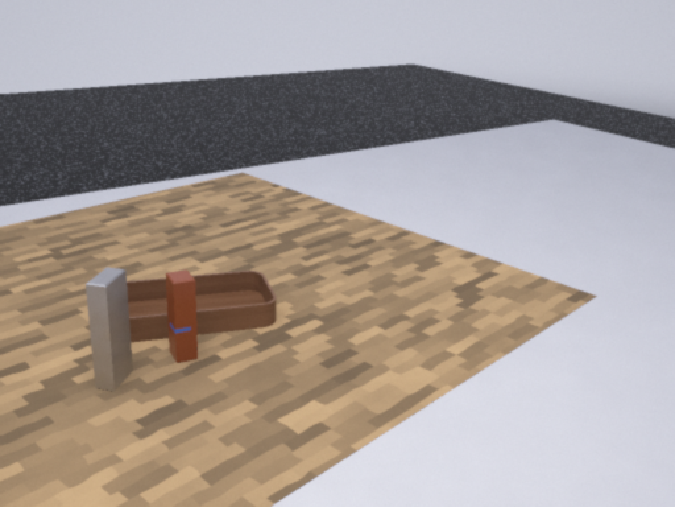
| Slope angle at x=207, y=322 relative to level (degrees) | 90 |
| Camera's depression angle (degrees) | 22 |
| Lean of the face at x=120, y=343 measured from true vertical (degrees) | 0 |
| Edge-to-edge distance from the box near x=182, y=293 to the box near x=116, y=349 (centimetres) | 2.7 |
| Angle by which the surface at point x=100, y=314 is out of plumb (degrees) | 0 |
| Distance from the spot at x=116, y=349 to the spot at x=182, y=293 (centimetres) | 5.0 |
